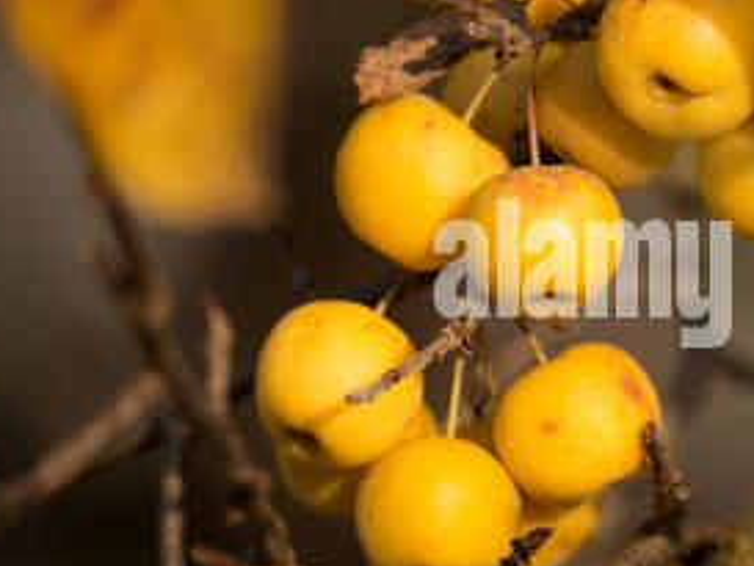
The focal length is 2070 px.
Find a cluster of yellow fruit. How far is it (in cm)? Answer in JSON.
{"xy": [448, 476], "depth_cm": 30.2}
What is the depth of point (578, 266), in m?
0.291
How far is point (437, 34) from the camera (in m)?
0.308
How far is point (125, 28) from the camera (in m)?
0.339
